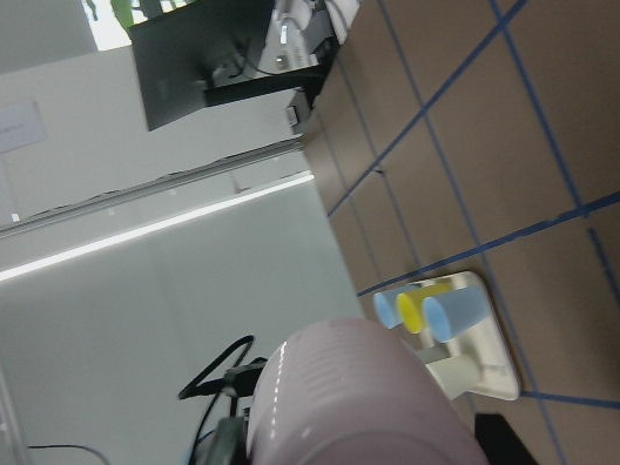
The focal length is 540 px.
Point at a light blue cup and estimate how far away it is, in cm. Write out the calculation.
Pixel: (453, 311)
Edge pixels: (428, 323), (486, 295)
Apparent size = sqrt((486 - 428)^2 + (323 - 295)^2) = 64 px
Actual size: about 10.5 cm
Distance = focal length * actual size / apparent size = 540 * 10.5 / 64 = 88.6 cm
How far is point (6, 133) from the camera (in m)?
2.40
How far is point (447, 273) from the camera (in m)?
0.97
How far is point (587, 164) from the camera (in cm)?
58.7
